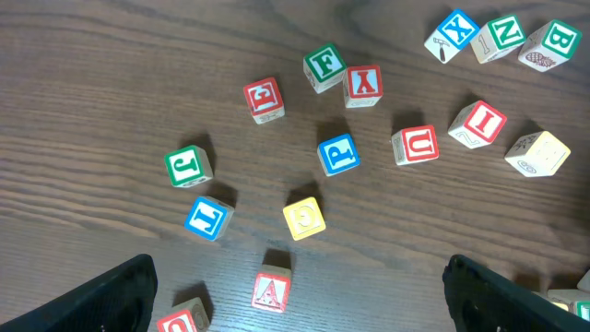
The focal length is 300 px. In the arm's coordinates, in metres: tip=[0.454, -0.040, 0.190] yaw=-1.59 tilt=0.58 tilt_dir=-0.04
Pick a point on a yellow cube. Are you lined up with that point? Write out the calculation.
Yellow cube: at (301, 212)
Spot straight below the gripper: (292, 228)
Gap right in the picture ≈ 0.008 m
Gap up in the picture ≈ 0.013 m
Picture right, in the arm's axes = (cos(yaw), sin(yaw)) = (cos(-1.59), sin(-1.59)) = (-0.019, -1.000)
Picture up, in the arm's axes = (-sin(yaw), cos(yaw)) = (1.000, -0.019)
Move = gap right * picture right + gap up * picture up = 0.008 * (-0.019, -1.000) + 0.013 * (1.000, -0.019) = (0.013, -0.008) m
Goal = tip + move = (0.454, -0.040) + (0.013, -0.008) = (0.467, -0.048) m
Distance to move = sqrt(0.013^2 + (-0.008)^2) = 0.015 m
Lined up (within 0.02 m)? 0.015 < 0.02, so yes
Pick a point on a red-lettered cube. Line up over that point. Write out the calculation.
Red-lettered cube: at (261, 91)
Spot straight below the gripper: (292, 228)
Gap right in the picture ≈ -0.030 m
Gap up in the picture ≈ 0.121 m
Picture right, in the arm's axes = (cos(yaw), sin(yaw)) = (cos(-1.59), sin(-1.59)) = (-0.019, -1.000)
Picture up, in the arm's axes = (-sin(yaw), cos(yaw)) = (1.000, -0.019)
Move = gap right * picture right + gap up * picture up = -0.030 * (-0.019, -1.000) + 0.121 * (1.000, -0.019) = (0.122, 0.028) m
Goal = tip + move = (0.454, -0.040) + (0.122, 0.028) = (0.576, -0.012) m
Distance to move = sqrt(0.122^2 + 0.028^2) = 0.125 m
Lined up already (within 0.02 m)? 0.125 >= 0.02, so no
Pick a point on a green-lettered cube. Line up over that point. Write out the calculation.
Green-lettered cube: at (187, 160)
Spot straight below the gripper: (292, 228)
Gap right in the picture ≈ -0.094 m
Gap up in the picture ≈ 0.057 m
Picture right, in the arm's axes = (cos(yaw), sin(yaw)) = (cos(-1.59), sin(-1.59)) = (-0.019, -1.000)
Picture up, in the arm's axes = (-sin(yaw), cos(yaw)) = (1.000, -0.019)
Move = gap right * picture right + gap up * picture up = -0.094 * (-0.019, -1.000) + 0.057 * (1.000, -0.019) = (0.059, 0.093) m
Goal = tip + move = (0.454, -0.040) + (0.059, 0.093) = (0.513, 0.053) m
Distance to move = sqrt(0.059^2 + 0.093^2) = 0.110 m
Lined up already (within 0.02 m)? 0.110 >= 0.02, so no
